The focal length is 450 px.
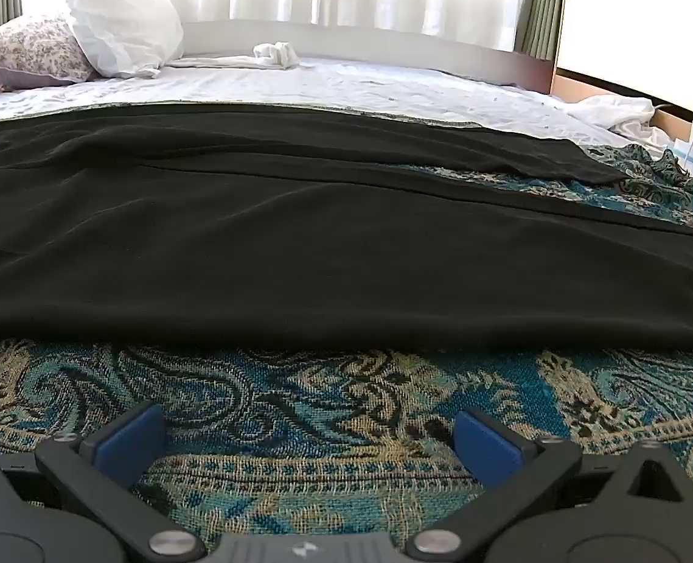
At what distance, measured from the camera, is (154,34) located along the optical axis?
3.327ft

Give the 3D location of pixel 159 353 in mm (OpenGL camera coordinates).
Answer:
(-72, -28, -164)

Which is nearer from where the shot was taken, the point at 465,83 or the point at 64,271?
the point at 64,271

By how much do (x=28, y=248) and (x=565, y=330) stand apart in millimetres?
282

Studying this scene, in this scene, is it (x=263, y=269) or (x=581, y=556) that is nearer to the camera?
(x=581, y=556)

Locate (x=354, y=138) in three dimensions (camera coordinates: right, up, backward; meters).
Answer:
(0.010, 0.157, -0.485)

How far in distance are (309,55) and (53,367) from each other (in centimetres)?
163.2

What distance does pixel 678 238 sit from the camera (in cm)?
35.9

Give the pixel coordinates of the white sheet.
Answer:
[373, 86]

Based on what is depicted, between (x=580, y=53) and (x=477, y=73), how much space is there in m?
0.442

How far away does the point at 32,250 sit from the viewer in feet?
0.674

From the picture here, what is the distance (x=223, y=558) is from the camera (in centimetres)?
5.1

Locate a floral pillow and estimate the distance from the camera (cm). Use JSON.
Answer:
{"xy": [25, 52], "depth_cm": 83.6}

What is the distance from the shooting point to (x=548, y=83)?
1555mm

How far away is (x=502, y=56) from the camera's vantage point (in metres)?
1.594

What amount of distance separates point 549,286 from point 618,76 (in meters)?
1.311

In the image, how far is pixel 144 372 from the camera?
15.6 centimetres

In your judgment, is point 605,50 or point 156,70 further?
point 605,50

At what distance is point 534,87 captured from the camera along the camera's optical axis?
63.66 inches
